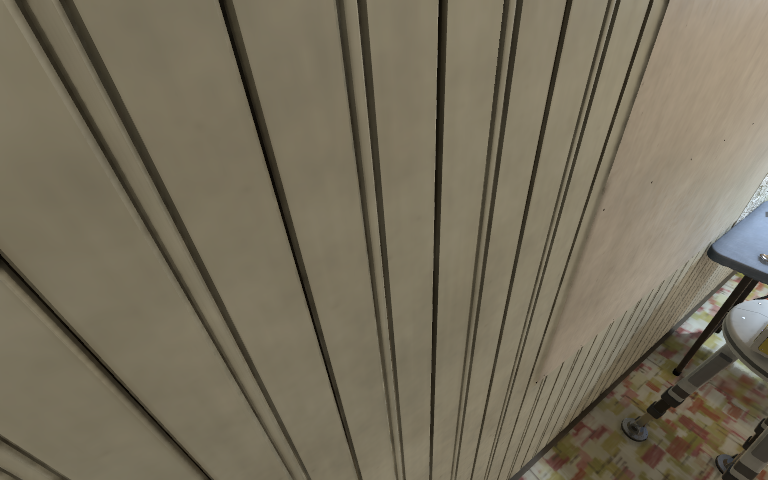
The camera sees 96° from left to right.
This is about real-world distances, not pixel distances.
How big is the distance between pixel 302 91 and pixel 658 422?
2037mm

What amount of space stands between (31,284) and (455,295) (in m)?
0.421

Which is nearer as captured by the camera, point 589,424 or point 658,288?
point 658,288

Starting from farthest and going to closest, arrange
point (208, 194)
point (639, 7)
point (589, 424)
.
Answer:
point (589, 424)
point (639, 7)
point (208, 194)

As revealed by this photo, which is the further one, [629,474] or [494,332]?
[629,474]

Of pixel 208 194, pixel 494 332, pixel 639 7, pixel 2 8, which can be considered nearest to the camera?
pixel 2 8

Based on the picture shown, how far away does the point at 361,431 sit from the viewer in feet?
1.729

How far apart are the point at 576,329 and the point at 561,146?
615 millimetres

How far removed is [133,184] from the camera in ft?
0.703

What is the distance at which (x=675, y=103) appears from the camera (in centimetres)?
57.2

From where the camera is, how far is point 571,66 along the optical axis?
389 millimetres

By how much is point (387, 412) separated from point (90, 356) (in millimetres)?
414

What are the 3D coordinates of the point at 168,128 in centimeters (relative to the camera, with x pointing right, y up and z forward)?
(-13.0, 6.7, 21.0)

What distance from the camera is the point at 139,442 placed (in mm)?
310

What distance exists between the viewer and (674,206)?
84.5 cm

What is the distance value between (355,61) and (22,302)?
263mm

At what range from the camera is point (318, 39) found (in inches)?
9.14

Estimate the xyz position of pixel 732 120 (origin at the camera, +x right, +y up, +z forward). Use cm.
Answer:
(77.4, 26.5, 77.5)

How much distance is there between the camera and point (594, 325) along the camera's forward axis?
38.12 inches

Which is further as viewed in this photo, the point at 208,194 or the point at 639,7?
the point at 639,7

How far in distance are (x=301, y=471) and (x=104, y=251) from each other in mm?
421

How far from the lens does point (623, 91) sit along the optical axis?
1.559ft

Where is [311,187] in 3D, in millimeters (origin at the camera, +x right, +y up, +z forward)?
(-59, 42, 282)
